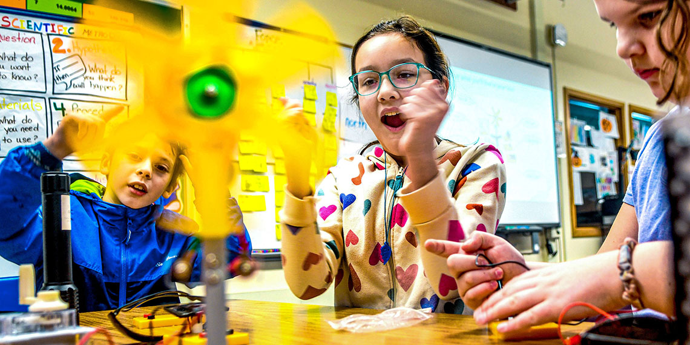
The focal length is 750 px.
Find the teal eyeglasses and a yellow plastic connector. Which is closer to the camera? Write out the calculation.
Teal eyeglasses: pixel (393, 74), depth ≈ 128.1 cm
Yellow plastic connector: pixel (526, 333), depth ≈ 83.1 cm
Comparison: 83.1 < 128.1
Closer to the camera: yellow plastic connector
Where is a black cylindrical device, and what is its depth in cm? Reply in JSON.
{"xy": [57, 236], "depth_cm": 96.9}
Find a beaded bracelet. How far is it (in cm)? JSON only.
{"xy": [629, 274], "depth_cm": 73.8}
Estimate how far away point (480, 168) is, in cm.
122.9
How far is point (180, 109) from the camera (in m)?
0.71
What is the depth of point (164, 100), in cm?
71.0
